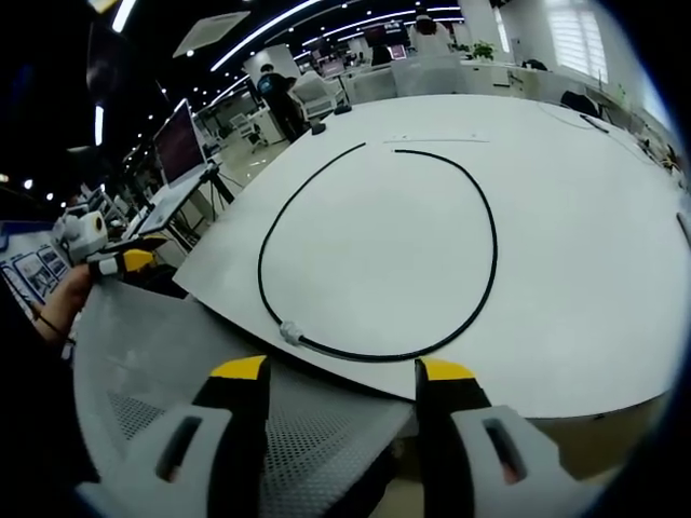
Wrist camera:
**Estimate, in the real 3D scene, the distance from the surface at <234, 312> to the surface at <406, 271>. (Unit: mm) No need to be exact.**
282 mm

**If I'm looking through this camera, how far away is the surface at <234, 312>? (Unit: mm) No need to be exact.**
347 mm

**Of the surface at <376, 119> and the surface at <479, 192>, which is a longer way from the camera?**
the surface at <376, 119>

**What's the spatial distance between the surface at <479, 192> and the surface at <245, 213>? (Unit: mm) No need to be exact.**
556 mm

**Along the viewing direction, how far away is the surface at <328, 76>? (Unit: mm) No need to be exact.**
2656 mm

